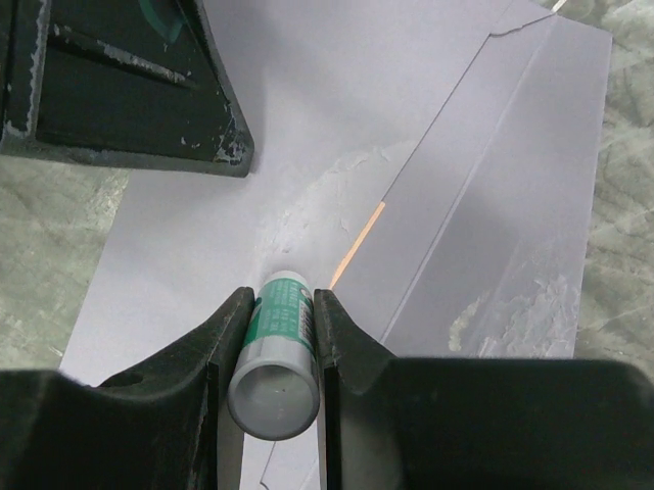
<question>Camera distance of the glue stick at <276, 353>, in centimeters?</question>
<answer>9.5</answer>
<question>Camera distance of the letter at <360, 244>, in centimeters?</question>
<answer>16.3</answer>
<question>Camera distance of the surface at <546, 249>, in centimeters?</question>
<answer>16.8</answer>
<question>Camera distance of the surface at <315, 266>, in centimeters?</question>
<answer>16.5</answer>
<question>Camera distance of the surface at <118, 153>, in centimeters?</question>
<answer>9.8</answer>
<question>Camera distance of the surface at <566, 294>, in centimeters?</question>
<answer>17.2</answer>
